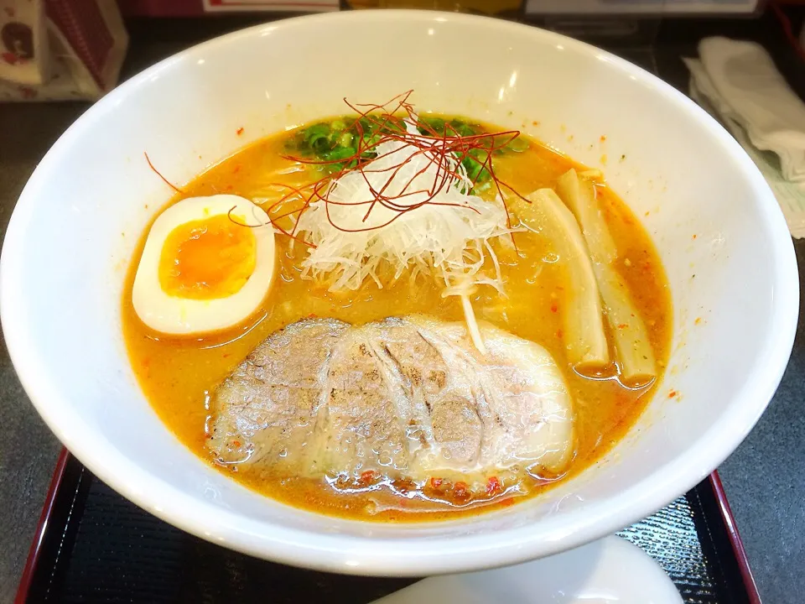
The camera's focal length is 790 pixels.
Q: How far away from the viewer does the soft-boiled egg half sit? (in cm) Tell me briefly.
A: It's roughly 23.9 centimeters from the lens.
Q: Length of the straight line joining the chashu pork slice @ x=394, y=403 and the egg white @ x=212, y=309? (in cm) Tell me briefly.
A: approx 6.1 centimeters
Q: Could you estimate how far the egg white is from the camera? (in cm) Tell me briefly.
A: Its depth is about 22.9 centimeters.
